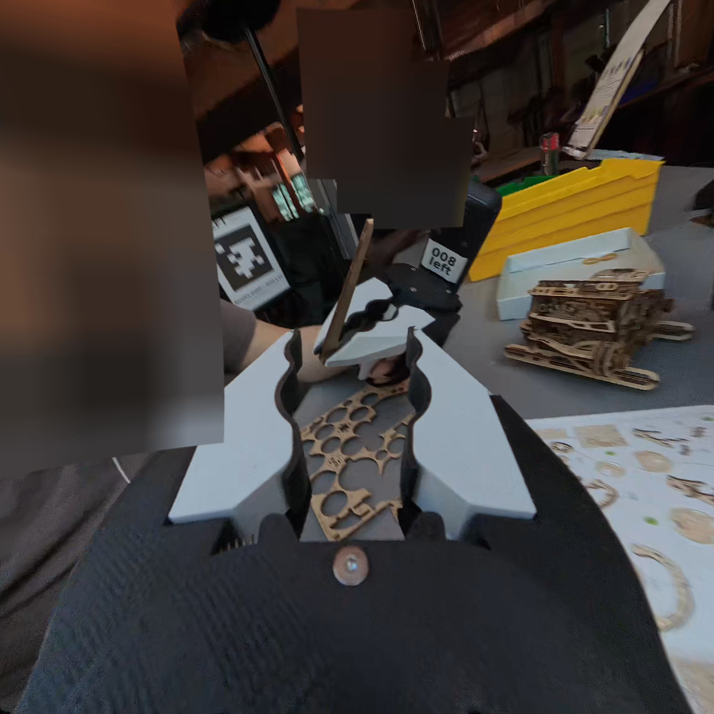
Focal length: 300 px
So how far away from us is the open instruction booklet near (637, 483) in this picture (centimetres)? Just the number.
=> 19.0
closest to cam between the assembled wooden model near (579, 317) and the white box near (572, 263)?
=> assembled wooden model
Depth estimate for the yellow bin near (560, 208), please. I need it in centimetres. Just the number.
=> 48.0
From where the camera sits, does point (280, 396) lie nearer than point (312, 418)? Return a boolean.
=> True
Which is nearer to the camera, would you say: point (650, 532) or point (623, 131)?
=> point (650, 532)
